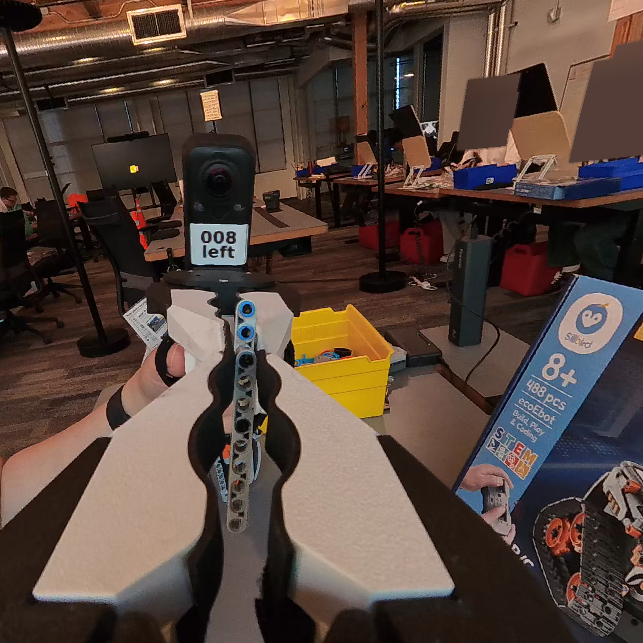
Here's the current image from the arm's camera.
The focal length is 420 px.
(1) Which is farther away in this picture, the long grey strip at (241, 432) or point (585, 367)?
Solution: Point (585, 367) is farther.
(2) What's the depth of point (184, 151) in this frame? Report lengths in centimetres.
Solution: About 26.3 cm from the camera.
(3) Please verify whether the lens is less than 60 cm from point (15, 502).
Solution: yes
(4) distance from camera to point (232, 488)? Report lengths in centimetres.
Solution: Roughly 14.3 cm from the viewpoint.
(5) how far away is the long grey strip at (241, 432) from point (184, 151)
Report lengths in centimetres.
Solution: I'd say 19.2 cm.
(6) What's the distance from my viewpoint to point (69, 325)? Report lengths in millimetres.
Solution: I'd say 3481 mm.
